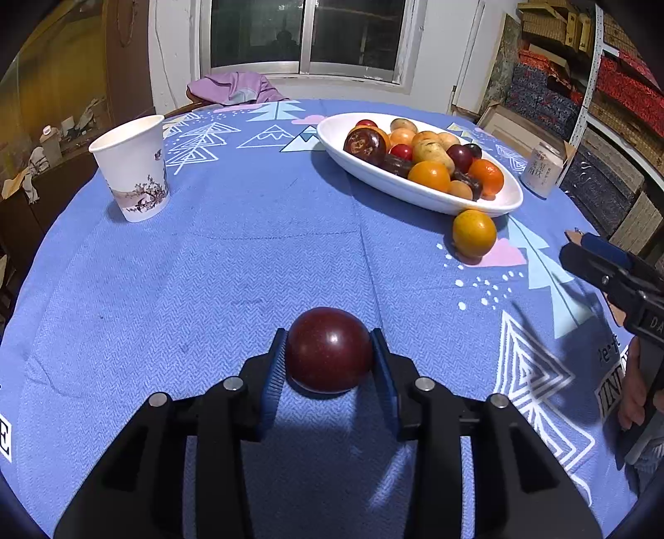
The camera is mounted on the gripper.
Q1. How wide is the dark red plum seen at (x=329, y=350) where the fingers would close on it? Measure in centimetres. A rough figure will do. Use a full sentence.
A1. Edge to edge, the dark red plum seen at (x=329, y=350) spans 4 centimetres.

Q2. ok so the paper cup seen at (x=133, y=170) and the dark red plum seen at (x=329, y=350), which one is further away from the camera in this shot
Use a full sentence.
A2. In this photo, of the paper cup seen at (x=133, y=170) and the dark red plum seen at (x=329, y=350), the more distant one is the paper cup.

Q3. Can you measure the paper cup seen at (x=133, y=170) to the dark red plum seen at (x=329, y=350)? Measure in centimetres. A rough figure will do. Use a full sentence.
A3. The distance from the paper cup seen at (x=133, y=170) to the dark red plum seen at (x=329, y=350) is 20 centimetres.

